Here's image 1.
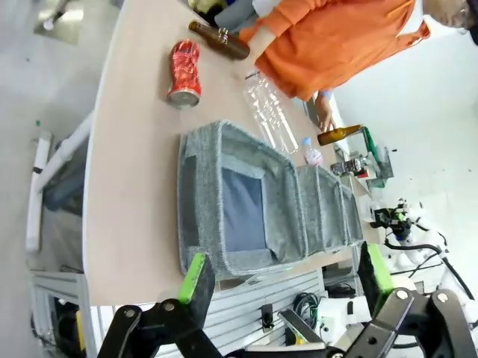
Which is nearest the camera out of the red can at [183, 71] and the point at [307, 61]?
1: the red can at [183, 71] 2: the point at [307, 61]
1: the red can at [183, 71]
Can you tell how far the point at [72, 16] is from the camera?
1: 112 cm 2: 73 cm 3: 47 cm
1: 112 cm
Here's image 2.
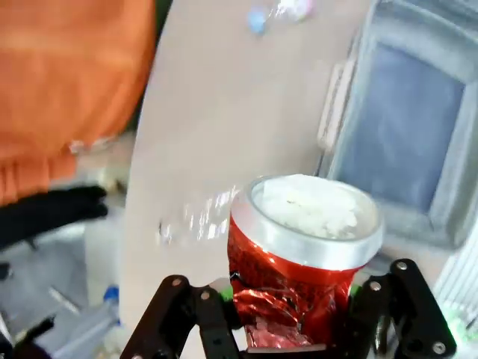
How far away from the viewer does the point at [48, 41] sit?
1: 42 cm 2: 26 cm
2: 26 cm
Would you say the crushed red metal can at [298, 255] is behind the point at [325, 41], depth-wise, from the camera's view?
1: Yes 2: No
2: No
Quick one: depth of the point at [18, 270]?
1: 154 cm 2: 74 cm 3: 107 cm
1: 154 cm
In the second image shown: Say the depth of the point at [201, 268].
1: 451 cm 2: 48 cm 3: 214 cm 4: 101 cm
2: 48 cm
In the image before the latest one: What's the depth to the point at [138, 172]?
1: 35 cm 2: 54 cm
1: 35 cm
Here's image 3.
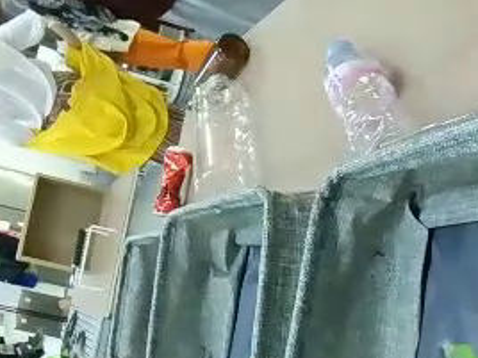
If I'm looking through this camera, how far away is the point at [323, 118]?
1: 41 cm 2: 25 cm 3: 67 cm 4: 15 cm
3: 67 cm
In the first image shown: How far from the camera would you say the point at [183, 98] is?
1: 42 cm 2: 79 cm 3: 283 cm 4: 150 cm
1: 42 cm
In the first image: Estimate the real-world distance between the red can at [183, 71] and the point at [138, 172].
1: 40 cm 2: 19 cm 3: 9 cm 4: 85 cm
2: 19 cm
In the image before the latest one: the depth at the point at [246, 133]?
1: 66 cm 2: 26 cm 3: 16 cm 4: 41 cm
4: 41 cm
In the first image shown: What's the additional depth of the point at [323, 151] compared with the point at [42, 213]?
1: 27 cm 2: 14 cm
1: 27 cm
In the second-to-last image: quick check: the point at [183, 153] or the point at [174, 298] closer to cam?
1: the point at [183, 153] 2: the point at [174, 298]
2: the point at [174, 298]
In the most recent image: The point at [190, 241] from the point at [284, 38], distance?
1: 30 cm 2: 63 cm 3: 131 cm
1: 30 cm
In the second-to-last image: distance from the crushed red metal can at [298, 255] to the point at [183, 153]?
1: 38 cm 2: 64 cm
1: 38 cm
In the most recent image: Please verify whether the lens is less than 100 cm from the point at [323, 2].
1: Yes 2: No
1: Yes
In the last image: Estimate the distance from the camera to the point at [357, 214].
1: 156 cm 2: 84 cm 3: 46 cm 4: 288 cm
3: 46 cm
